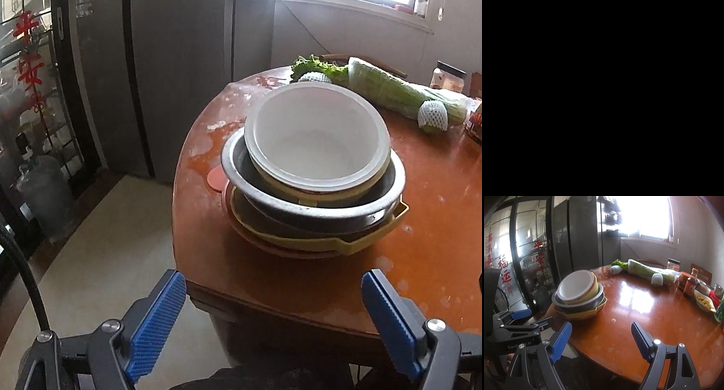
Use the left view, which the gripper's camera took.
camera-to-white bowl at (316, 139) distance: 22cm
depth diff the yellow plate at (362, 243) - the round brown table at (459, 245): -5cm
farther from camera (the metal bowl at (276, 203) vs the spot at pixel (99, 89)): The spot at pixel (99, 89)
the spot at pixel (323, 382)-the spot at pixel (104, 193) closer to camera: The spot at pixel (323, 382)
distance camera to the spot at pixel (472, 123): 40cm
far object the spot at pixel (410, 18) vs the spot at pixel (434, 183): The spot at pixel (410, 18)
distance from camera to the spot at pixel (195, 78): 96cm
